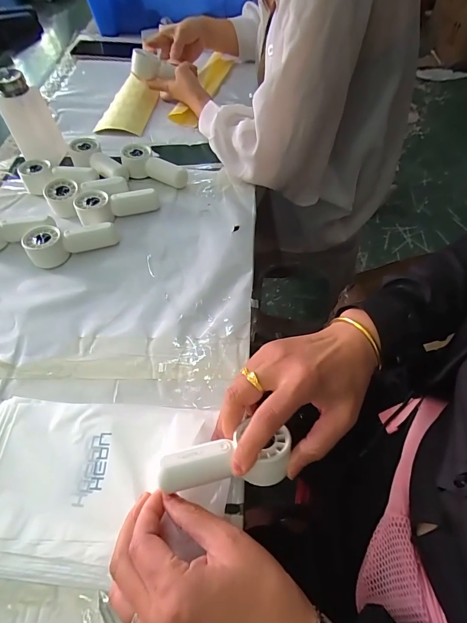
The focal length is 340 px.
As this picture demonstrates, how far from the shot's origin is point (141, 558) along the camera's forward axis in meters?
0.221

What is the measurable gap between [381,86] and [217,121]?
0.243 meters

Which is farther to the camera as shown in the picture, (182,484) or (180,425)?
(180,425)

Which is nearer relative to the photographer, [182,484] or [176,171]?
[182,484]

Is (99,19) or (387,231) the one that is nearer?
(99,19)

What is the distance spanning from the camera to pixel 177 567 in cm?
21.2

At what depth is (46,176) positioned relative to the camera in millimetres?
501

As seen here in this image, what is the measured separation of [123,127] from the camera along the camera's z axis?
24.30 inches

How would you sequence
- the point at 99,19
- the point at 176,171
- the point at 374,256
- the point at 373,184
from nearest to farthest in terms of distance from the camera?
the point at 176,171, the point at 373,184, the point at 99,19, the point at 374,256

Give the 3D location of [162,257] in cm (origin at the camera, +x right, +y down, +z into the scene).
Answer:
(-9.4, -7.2, 44.9)

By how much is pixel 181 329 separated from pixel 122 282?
0.104 metres

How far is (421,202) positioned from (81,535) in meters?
1.717

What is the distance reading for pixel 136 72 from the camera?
0.624 meters

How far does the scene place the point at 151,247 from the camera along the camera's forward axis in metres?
0.456

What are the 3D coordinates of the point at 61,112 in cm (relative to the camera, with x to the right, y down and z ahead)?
(-32.9, -38.1, 65.3)

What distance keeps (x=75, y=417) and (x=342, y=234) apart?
23.50 inches

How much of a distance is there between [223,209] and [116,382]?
0.929ft

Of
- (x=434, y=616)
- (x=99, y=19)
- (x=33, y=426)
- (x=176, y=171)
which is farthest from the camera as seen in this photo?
(x=99, y=19)

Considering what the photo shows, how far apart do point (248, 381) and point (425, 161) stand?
1.811 metres

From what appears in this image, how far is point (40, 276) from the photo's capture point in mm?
432

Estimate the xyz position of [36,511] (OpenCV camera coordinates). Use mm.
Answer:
(-165, 168, 286)

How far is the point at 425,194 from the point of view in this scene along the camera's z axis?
5.063 ft

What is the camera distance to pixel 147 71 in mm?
622
